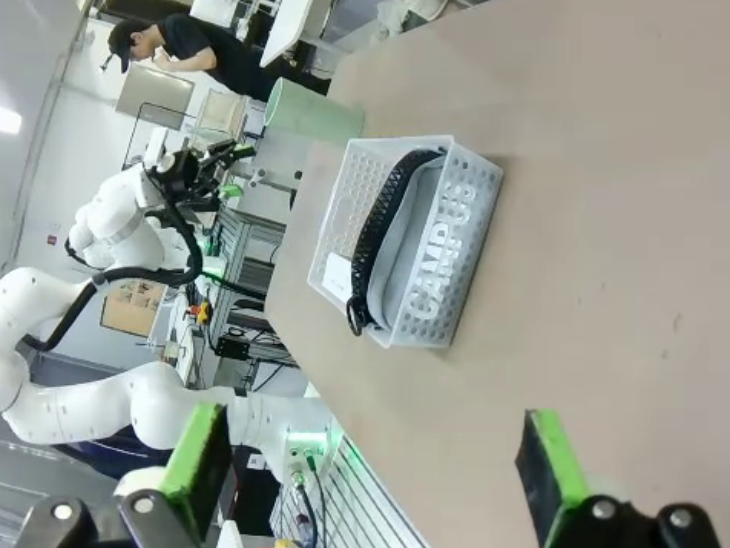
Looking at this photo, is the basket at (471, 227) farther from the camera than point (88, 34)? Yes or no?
No

